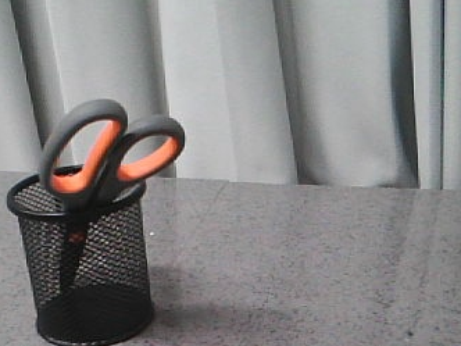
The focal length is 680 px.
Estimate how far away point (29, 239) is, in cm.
42.0
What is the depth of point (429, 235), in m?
0.55
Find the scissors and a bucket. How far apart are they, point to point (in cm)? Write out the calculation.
Scissors: at (107, 159), depth ≈ 36.3 cm
Bucket: at (82, 270), depth ≈ 42.1 cm
Offset in the image plane ≈ 6.6 cm
Depth offset = 42.1 - 36.3 = 5.8 cm
Distance = √(offset in the image plane² + depth offset²) = √(6.6² + 5.8²) = 8.8 cm
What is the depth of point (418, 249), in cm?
53.2
